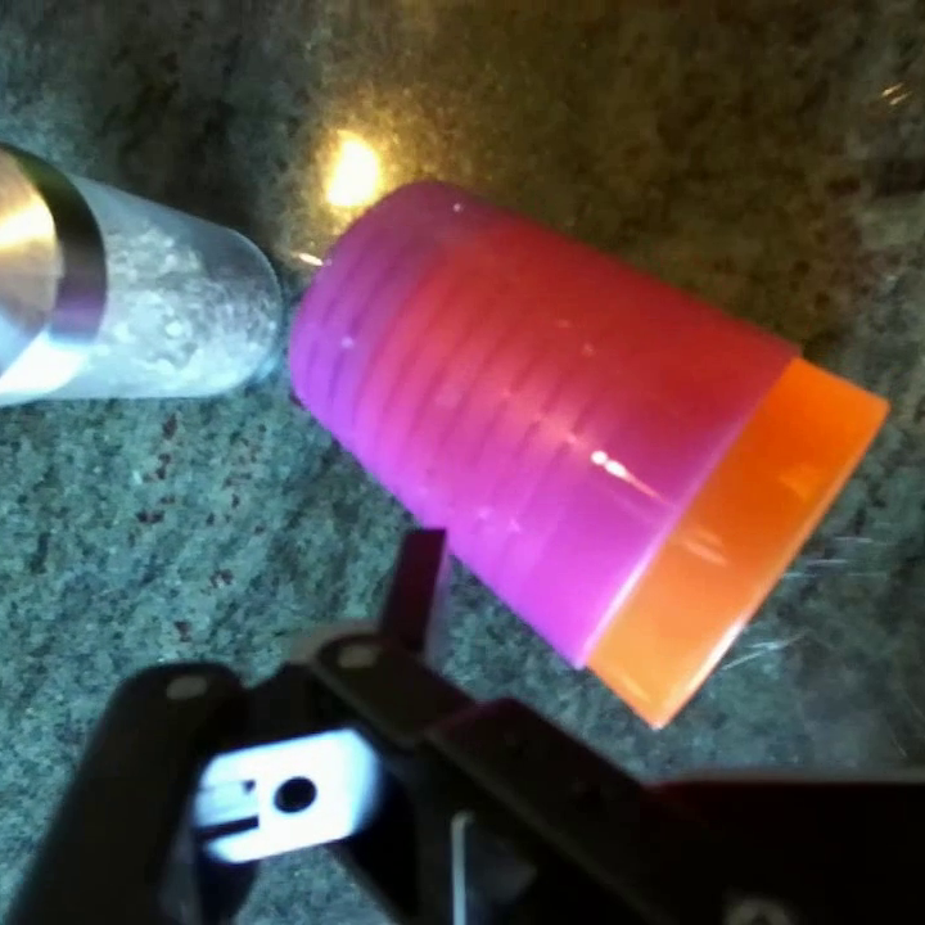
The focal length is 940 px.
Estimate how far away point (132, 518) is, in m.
0.248
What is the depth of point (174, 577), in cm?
24.8
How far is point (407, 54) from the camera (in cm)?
22.7
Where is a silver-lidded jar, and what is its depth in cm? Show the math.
Pixel: (22, 287)
Opposite edges: (13, 402), (84, 181)
Apparent size = √((84 - 13)² + (402 - 181)²) = 232 px
True size ≈ 4.0 cm
Depth = focal length × true size / apparent size = 940 × 4.0 / 232 = 16.2 cm
